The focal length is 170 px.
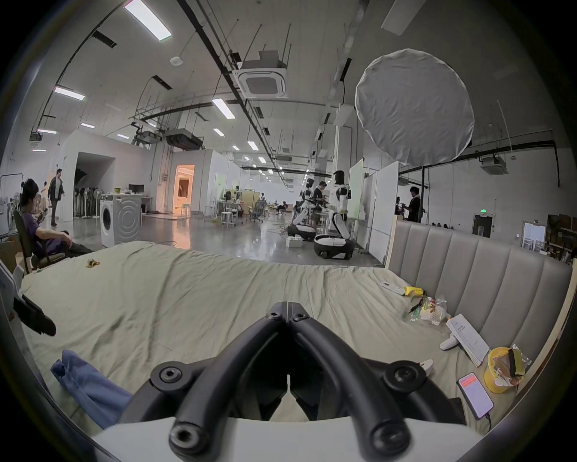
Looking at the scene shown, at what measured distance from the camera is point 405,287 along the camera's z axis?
70.7 centimetres

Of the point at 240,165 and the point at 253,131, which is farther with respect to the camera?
the point at 240,165

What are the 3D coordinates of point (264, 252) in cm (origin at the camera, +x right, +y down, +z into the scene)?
(-44.9, 38.3, 308.1)

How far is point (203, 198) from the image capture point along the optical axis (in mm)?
6434

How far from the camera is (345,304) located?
0.61 meters

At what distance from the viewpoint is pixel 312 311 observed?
1.846ft

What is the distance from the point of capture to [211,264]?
0.88 meters

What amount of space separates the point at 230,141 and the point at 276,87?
5212 mm

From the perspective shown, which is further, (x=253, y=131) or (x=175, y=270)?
(x=253, y=131)

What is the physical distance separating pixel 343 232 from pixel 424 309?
250.9 centimetres

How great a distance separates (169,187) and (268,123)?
529.0 cm

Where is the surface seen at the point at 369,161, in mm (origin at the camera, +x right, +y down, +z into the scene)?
(3194, -2757, 5910)

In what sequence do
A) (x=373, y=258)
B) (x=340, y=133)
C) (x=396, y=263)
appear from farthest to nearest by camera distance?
(x=340, y=133)
(x=373, y=258)
(x=396, y=263)

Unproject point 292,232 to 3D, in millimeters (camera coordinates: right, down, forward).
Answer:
(94, 13, 4058)

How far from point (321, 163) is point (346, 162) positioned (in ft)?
5.40

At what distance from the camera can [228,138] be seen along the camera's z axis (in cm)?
692.0

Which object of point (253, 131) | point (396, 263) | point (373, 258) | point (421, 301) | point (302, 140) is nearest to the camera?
point (421, 301)

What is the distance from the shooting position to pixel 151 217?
517.3 cm

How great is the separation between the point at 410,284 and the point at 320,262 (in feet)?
6.29

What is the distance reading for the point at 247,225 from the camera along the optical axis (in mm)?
5736

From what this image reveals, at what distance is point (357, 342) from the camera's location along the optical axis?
0.40 metres

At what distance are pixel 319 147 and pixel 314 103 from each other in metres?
2.12

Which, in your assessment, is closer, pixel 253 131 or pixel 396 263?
pixel 396 263
